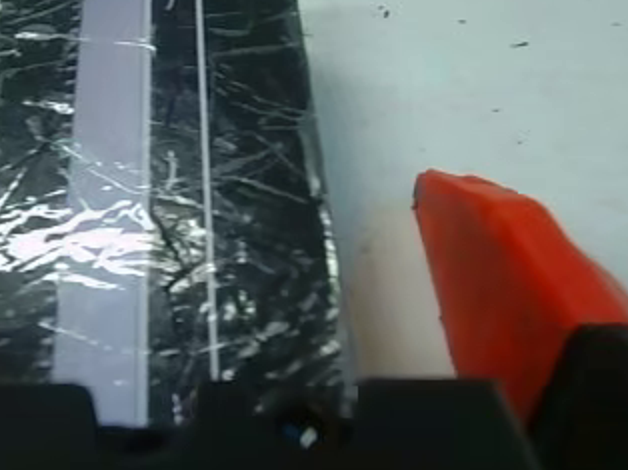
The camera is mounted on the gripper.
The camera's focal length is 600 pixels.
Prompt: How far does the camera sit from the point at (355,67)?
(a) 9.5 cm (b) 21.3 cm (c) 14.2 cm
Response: c

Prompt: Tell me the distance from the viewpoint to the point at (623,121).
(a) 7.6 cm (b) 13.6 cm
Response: b

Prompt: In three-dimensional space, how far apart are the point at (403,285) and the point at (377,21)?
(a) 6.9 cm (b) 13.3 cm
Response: a

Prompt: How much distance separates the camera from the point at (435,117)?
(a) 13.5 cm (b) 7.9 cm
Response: a

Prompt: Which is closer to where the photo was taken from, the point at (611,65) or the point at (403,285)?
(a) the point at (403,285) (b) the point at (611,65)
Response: a

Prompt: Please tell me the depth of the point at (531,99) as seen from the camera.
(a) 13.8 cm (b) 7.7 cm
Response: a

